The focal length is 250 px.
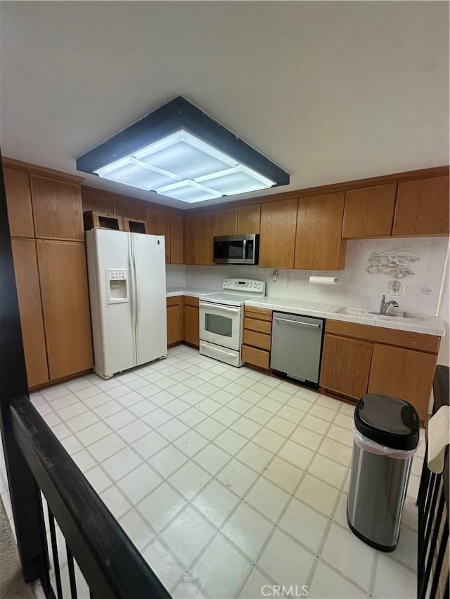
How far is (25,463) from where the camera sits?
105 cm

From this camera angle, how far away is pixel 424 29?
89cm

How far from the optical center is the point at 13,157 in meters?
2.18

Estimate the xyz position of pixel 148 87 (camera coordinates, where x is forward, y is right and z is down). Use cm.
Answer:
(125, -39, -108)

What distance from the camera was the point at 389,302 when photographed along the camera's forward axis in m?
2.60

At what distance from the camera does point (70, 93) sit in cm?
130

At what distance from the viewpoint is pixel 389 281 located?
8.75ft

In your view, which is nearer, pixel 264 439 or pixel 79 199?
pixel 264 439

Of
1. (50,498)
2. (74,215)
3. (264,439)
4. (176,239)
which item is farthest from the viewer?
(176,239)

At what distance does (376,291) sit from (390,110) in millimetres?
1859

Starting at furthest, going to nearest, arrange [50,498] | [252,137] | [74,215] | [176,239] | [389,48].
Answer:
[176,239] → [74,215] → [252,137] → [389,48] → [50,498]

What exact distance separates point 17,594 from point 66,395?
178 centimetres

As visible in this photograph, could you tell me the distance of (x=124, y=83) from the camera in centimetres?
123

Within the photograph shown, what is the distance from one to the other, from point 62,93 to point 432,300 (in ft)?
11.0

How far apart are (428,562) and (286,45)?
7.32 ft

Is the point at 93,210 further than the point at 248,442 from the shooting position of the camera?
Yes

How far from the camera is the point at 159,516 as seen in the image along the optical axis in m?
1.42

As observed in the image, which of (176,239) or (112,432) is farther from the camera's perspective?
(176,239)

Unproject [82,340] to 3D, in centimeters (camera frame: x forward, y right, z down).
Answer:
(297, -171, 49)

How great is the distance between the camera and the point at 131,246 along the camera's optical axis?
9.82ft

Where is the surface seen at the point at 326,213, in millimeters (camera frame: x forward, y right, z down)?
(2754, 1134, -966)

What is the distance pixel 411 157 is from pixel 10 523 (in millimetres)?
3613

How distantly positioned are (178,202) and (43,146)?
1.84 metres
